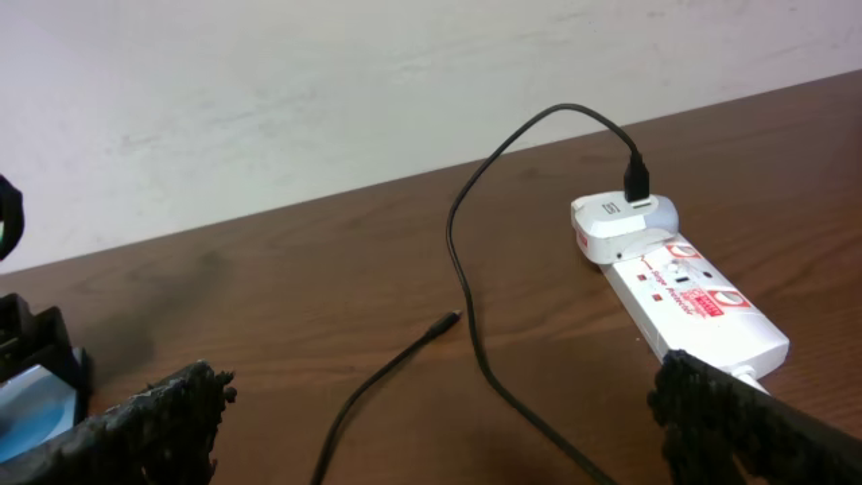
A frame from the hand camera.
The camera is 24.3 centimetres above the work surface.
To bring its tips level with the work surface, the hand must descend 16.6 centimetres.
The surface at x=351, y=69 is 15.8 centimetres above the work surface.
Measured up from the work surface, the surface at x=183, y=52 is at 22.8 centimetres.
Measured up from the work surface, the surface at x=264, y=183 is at 4.1 centimetres.
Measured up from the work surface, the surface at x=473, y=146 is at 2.1 centimetres.
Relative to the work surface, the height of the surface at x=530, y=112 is 4.7 centimetres.
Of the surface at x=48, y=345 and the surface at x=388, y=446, the surface at x=48, y=345 is higher.
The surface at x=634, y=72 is 6.7 centimetres above the work surface.
